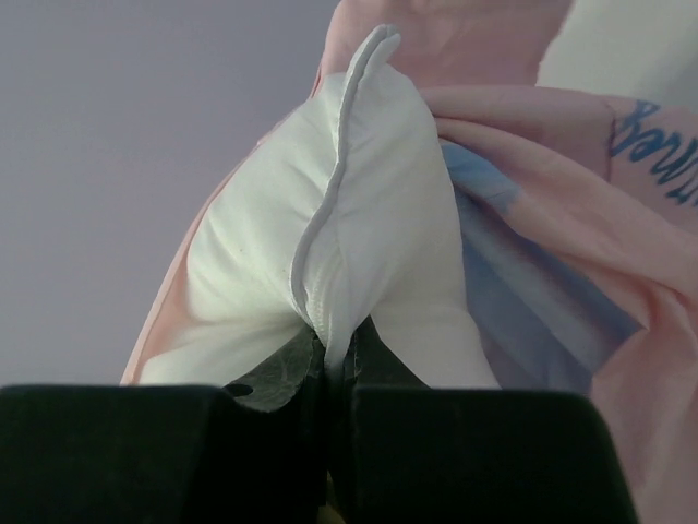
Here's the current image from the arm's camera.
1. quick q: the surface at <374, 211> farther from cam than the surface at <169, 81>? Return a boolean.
False
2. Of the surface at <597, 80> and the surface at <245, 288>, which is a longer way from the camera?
The surface at <597, 80>.
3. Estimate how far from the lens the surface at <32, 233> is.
50.4cm.
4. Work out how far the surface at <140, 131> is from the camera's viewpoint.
45.9cm.
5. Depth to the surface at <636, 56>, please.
33.4cm.
